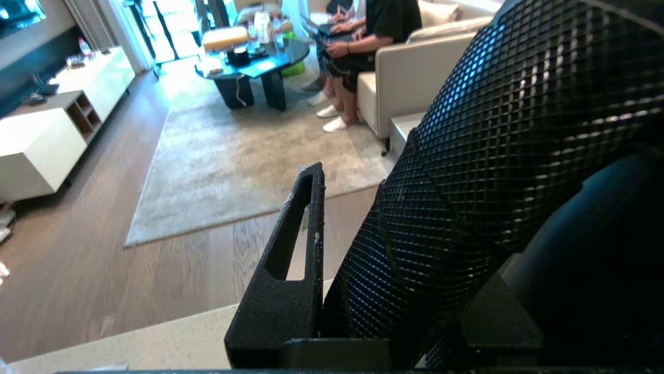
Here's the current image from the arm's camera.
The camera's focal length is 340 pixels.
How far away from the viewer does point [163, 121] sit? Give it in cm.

295.9 cm

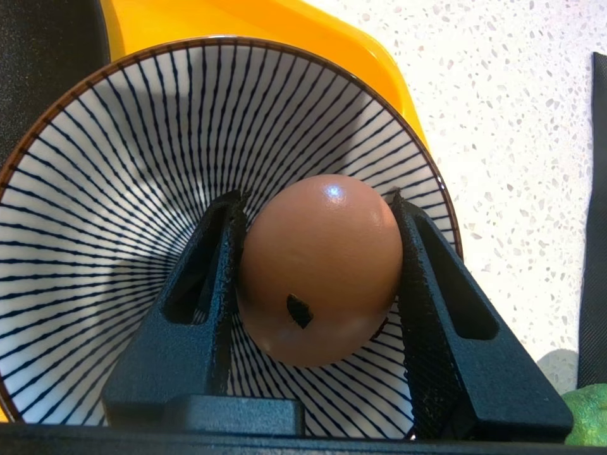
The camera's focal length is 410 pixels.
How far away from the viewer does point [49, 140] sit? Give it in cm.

8.8 cm

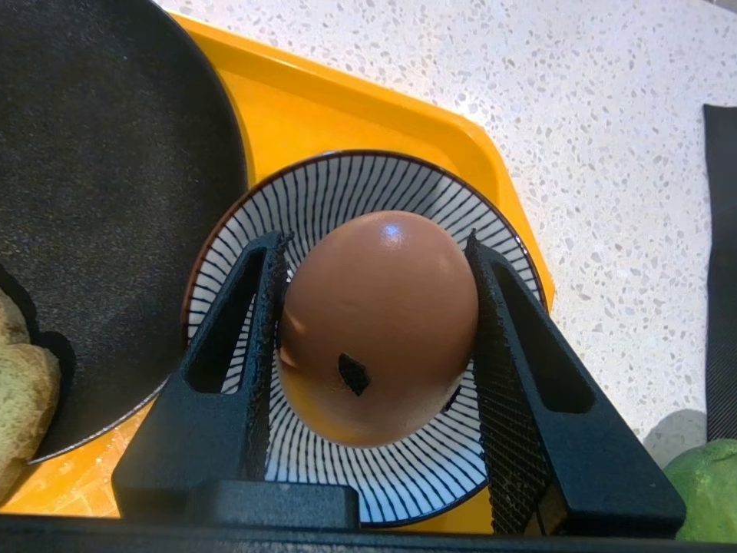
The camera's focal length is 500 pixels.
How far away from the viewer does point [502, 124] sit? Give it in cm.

25.4 cm

